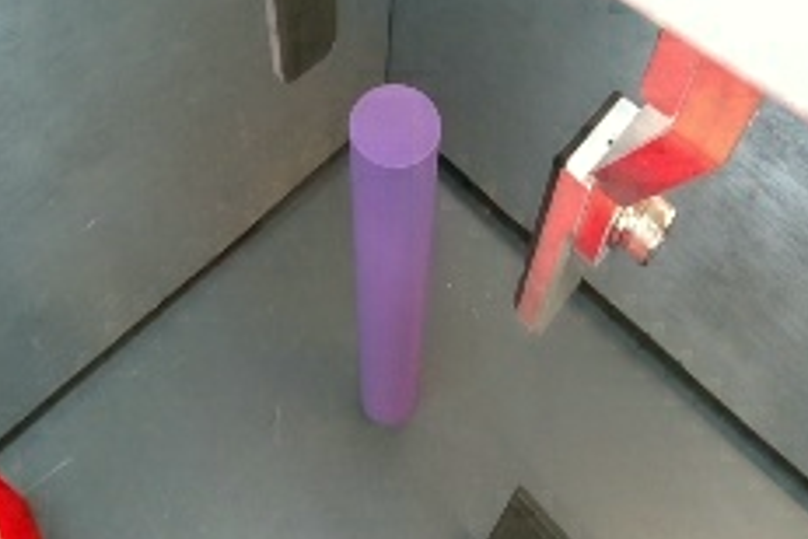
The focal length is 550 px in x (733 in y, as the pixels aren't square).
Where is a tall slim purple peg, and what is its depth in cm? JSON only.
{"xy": [397, 257], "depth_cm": 21.1}
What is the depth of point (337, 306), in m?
0.339
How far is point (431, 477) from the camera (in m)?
0.289
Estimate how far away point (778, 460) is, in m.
0.293
